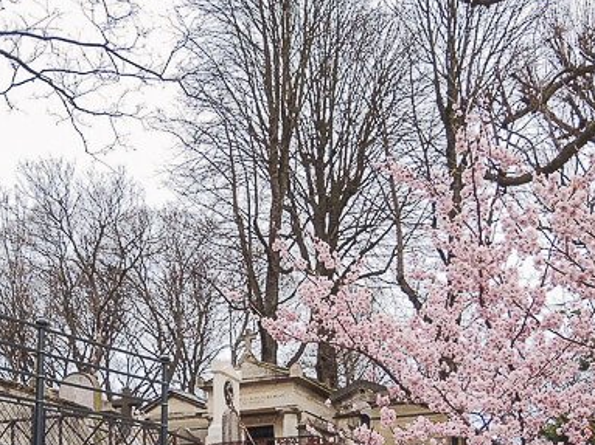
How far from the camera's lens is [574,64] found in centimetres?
1240

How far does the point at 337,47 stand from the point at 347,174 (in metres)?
2.91

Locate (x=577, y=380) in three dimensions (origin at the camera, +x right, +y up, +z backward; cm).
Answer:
(178, -101, -721)

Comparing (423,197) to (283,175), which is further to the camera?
(283,175)

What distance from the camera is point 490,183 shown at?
7533mm

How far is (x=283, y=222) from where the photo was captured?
24000 mm

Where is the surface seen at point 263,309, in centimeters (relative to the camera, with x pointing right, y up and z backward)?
(-70, -178, -2302)

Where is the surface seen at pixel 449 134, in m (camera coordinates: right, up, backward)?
(2.74, 1.58, -20.51)

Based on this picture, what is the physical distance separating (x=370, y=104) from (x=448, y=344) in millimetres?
17469

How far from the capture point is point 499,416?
6.38m

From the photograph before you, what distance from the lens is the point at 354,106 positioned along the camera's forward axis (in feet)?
80.0

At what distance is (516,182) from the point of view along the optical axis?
39.0 ft

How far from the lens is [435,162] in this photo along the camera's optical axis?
21.9 m

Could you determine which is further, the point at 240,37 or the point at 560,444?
the point at 240,37

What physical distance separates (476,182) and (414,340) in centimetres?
103

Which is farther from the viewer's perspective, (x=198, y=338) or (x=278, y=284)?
(x=198, y=338)

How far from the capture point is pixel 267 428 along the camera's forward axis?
19.2 metres

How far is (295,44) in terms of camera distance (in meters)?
25.0

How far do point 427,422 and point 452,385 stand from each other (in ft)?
1.33

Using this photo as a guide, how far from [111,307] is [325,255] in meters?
23.6

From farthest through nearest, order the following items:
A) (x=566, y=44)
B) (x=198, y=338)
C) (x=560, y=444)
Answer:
(x=198, y=338), (x=566, y=44), (x=560, y=444)

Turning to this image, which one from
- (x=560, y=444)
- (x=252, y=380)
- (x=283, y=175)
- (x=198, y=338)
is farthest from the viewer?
(x=198, y=338)

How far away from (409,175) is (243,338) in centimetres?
1292
